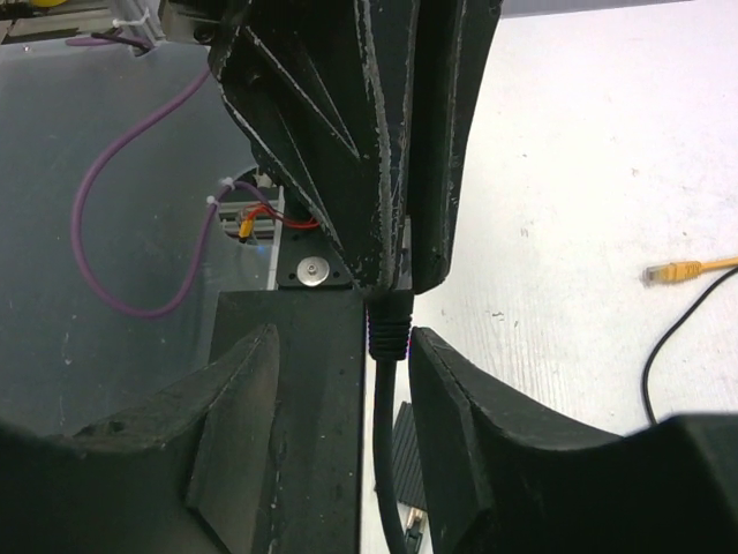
Operator: how far past the surface at (736, 530) is the surface at (322, 525), depth-wise
Roughly is fine. Spell it out.
Robot: Thirty-three centimetres
Operator: Calculate the distance from the yellow plug @ (675, 272) to the surface at (736, 530). Roughly is fine. Spell it out.
Robot: Forty-three centimetres
Operator: the surface at (20, 368) vs the surface at (490, 23), which is further away
Robot: The surface at (20, 368)
Operator: Give the 3D distance separating the surface at (490, 23) and the surface at (20, 368). Roughly is fine. Spell it out.
Robot: Forty-nine centimetres
Operator: Work out whether the surface at (451, 438) or the yellow plug @ (675, 272) is the more distant one.
Robot: The yellow plug @ (675, 272)
Operator: camera to the surface at (83, 294) distance pls
Roughly is fine. Spell it out.
Robot: Forty-seven centimetres
Operator: Quick sanity check: the surface at (527, 132) more than 20 centimetres out from the camera? Return a boolean.
Robot: True
Operator: How much distance lies between the surface at (451, 438) and the surface at (527, 132), point to point? Roughly is fine. Spell it out.
Robot: Forty-seven centimetres
